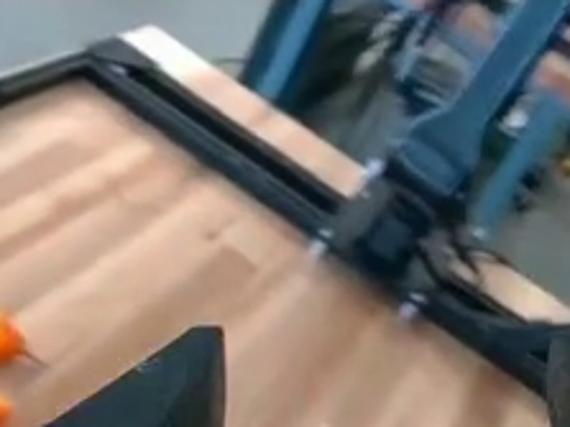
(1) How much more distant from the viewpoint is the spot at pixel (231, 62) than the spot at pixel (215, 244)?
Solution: Close to 87.5 inches.
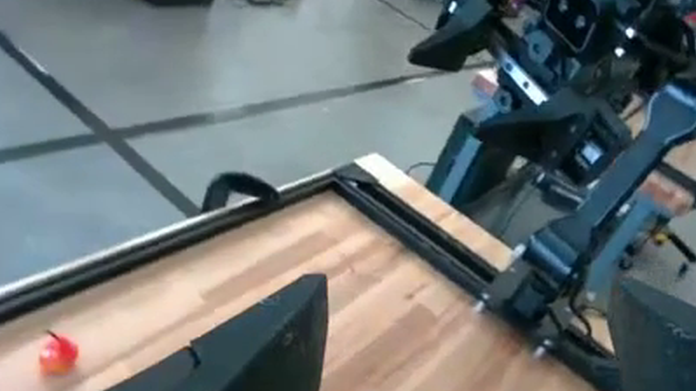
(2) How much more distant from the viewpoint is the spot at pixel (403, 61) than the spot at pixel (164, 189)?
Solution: Close to 81.4 inches.
